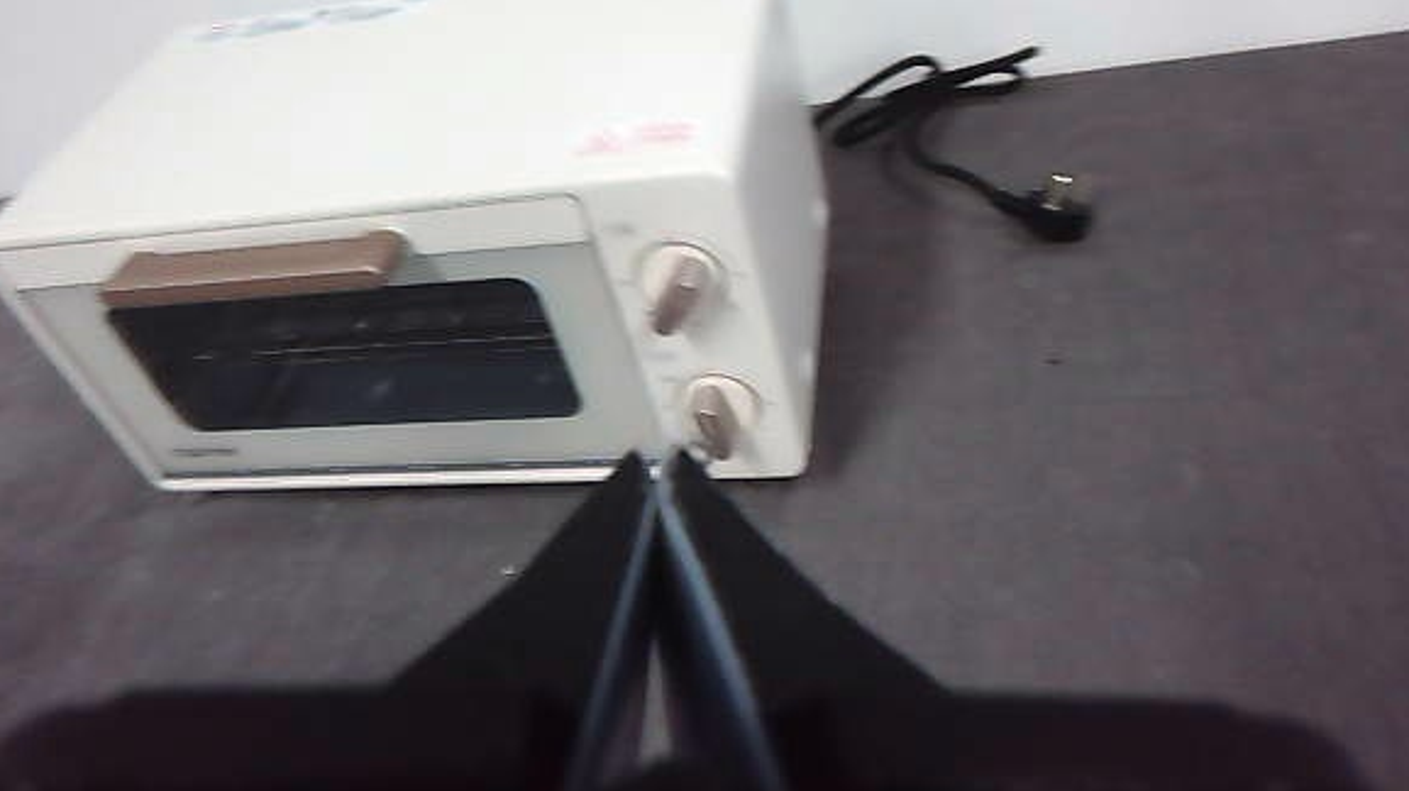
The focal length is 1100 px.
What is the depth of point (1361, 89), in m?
0.69
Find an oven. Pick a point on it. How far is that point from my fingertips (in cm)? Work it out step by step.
Where the fingertips would meet: at (660, 477), depth ≈ 13.4 cm
Oven: at (448, 233), depth ≈ 45.4 cm
Ahead = object depth - fingertip depth = 45.4 - 13.4 = 32.0 cm
Right of the fingertips ≈ -8.8 cm
Down from the fingertips ≈ -3.9 cm
Straight-line distance = √(ahead² + right² + down²) = √(32.0² + (-8.8)² + (-3.9)²) = 33.4 cm
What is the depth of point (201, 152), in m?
0.52
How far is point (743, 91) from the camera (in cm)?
45.7
